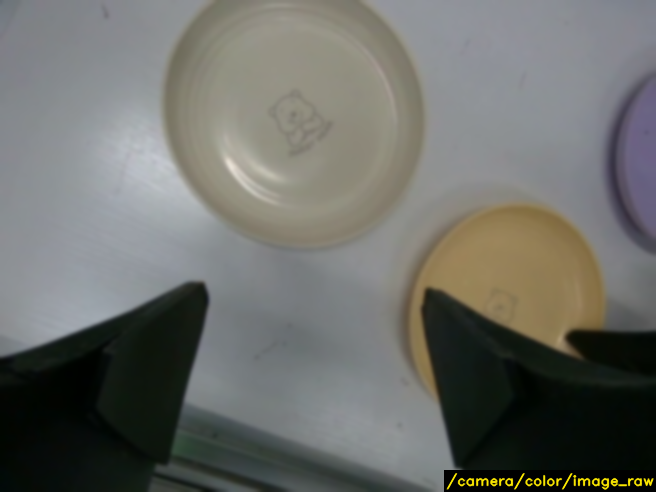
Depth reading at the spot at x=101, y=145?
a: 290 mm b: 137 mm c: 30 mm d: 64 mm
a
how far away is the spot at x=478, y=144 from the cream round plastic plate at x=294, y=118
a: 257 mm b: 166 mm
b
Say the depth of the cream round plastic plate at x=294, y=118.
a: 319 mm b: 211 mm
a
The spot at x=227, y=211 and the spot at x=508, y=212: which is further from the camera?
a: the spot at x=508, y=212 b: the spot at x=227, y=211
a
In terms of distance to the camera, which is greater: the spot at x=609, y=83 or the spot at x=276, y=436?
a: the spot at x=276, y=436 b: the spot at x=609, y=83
b
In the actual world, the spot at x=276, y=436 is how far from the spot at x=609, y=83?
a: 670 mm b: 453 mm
b
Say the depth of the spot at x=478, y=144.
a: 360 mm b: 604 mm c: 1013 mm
a
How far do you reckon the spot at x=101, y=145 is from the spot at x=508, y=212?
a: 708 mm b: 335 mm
b
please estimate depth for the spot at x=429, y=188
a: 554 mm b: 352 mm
b
